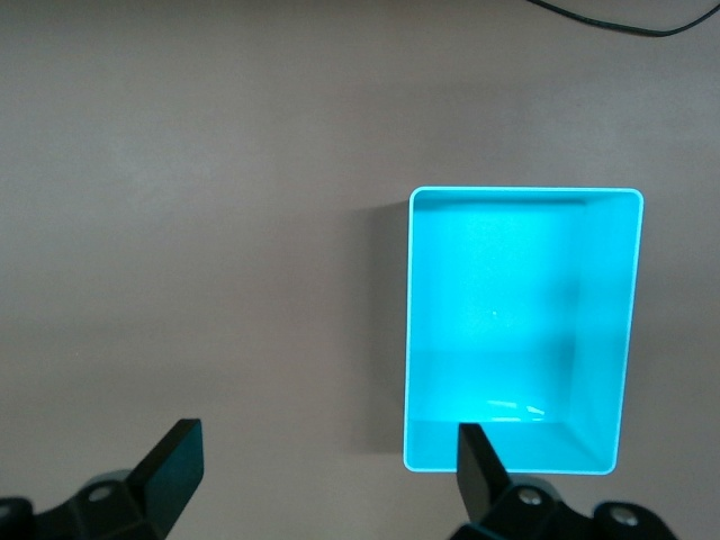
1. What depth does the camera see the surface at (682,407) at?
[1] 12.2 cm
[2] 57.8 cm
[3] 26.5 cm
2
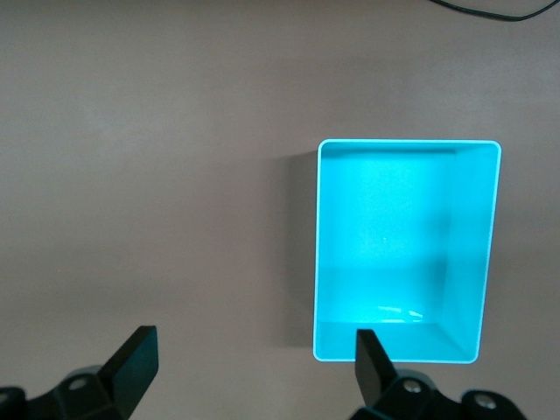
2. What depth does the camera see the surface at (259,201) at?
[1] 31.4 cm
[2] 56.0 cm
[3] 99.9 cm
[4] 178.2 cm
2
